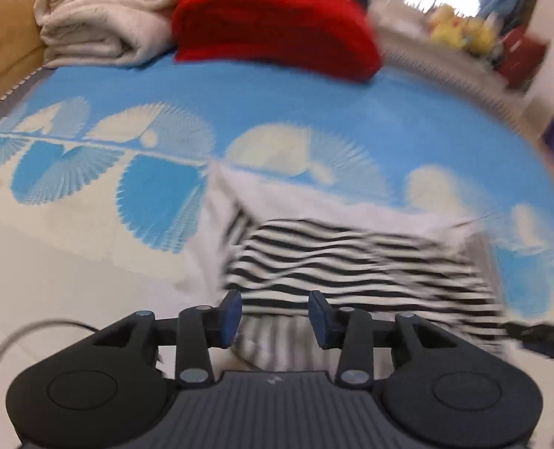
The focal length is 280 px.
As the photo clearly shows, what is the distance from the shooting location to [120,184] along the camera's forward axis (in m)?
0.36

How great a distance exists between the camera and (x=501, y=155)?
61.7 cm

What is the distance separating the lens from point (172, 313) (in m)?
0.27

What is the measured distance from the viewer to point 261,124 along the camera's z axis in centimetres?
48.9

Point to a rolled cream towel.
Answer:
(96, 25)

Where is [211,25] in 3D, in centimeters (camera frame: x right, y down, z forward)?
(-17.2, -52.2, 55.7)

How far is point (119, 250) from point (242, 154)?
0.24m

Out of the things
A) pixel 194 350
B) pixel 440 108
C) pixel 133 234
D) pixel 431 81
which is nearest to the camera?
pixel 194 350

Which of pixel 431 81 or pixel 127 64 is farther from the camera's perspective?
pixel 431 81

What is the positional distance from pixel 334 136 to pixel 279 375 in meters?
0.50

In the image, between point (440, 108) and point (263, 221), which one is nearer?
point (263, 221)

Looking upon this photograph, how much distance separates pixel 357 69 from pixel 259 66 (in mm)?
270

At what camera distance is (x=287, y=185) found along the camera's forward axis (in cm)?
39.8

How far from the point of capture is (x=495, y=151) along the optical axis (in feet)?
2.04

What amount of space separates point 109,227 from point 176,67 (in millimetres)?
533

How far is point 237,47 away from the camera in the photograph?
619mm

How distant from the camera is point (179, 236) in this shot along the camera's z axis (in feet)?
1.07

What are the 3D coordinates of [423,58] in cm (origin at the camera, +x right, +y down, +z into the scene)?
(65.6, -75.0, 92.1)

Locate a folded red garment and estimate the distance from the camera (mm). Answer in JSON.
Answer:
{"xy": [276, 25], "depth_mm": 545}
